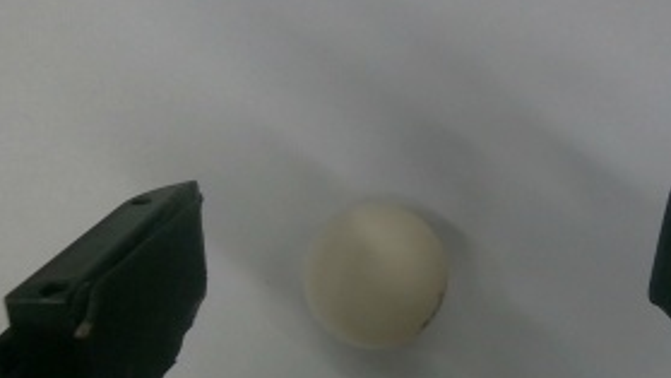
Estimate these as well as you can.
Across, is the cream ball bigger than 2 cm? Yes
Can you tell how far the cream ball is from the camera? The depth at the cream ball is 13.1 cm.
